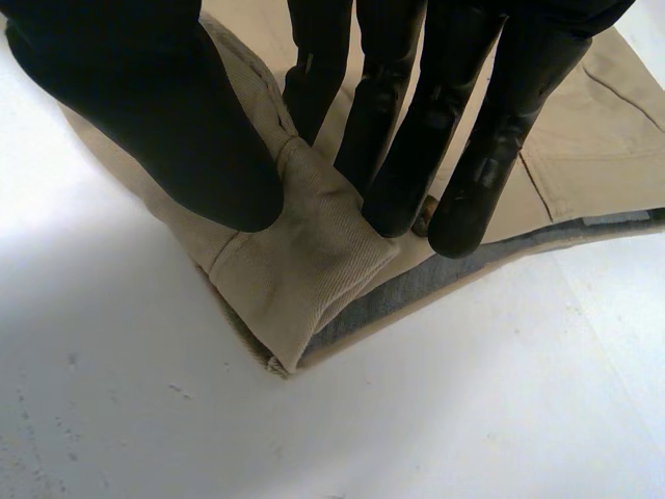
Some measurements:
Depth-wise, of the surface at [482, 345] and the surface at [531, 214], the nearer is the surface at [482, 345].
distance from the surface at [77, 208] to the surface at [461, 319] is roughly sixteen centimetres
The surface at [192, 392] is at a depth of thirteen centimetres.
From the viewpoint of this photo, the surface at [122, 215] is fourteen centimetres away.
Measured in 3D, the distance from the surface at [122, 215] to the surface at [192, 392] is six centimetres.
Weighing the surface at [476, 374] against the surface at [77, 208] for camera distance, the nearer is the surface at [77, 208].
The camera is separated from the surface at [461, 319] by eighteen centimetres.
